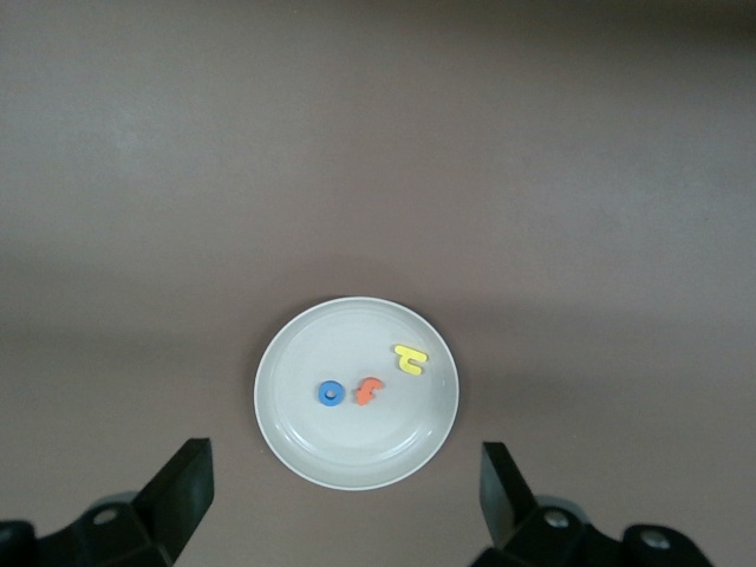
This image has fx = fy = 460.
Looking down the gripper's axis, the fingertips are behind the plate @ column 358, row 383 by 11.4in.
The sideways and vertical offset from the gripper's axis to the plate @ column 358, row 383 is 0.4in left and 2.9in down.
